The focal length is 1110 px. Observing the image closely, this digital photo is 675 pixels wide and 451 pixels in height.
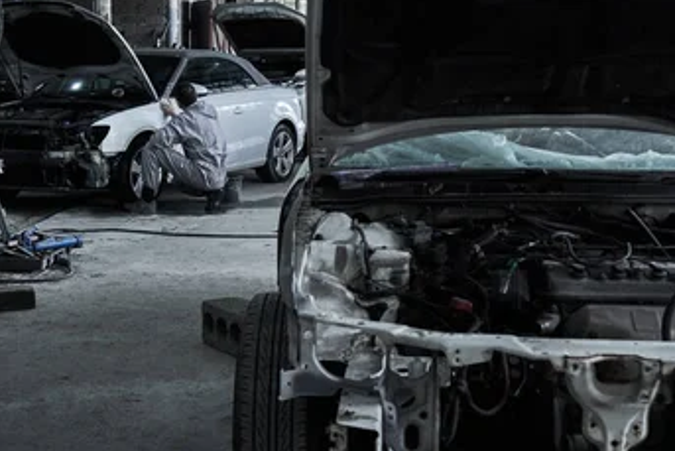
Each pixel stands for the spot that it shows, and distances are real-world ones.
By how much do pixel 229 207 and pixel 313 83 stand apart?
7150mm

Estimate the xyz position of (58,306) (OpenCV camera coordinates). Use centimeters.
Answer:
(-161, 47, 635)

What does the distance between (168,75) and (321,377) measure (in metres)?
8.71

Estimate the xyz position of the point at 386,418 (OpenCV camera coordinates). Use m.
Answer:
(0.12, 0.47, 2.71)

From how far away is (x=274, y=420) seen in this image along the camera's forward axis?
121 inches

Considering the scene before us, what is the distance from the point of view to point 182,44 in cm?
1989

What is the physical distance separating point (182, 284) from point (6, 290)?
1.19 m

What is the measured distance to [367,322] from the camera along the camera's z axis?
8.95 feet

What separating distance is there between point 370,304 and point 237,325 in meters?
2.29

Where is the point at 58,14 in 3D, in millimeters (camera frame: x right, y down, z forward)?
(-2512, -1893, 9822)

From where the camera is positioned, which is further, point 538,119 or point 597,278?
point 538,119

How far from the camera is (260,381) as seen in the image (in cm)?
316

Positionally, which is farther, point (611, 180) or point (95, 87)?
point (95, 87)

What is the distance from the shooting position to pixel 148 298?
259 inches

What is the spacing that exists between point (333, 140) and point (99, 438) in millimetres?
1463

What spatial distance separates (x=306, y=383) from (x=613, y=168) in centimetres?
217

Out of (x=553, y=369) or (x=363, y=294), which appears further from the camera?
(x=363, y=294)

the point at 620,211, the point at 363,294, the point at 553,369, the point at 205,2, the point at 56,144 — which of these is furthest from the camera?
the point at 205,2

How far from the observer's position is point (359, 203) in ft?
12.0

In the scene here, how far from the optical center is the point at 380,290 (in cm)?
317

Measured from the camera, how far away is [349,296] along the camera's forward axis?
3.02 m

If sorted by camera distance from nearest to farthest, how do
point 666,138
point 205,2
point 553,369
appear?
point 553,369, point 666,138, point 205,2

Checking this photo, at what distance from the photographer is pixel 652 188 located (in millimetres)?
3899
